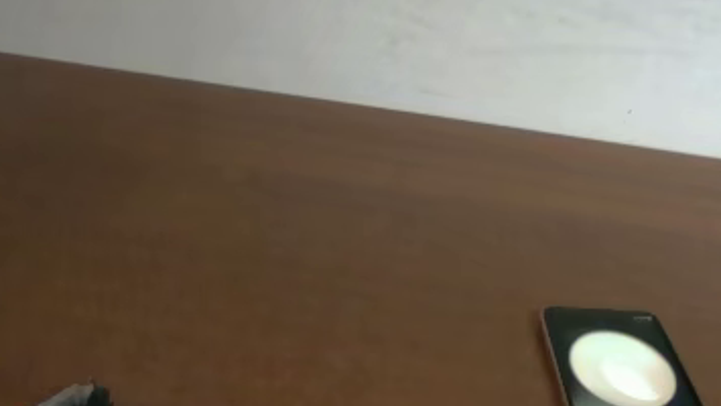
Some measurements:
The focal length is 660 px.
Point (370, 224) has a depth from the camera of 45.7 centimetres.
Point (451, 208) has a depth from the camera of 48.2 centimetres.
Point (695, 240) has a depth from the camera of 46.3 centimetres.
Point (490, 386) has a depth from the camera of 33.2 centimetres.
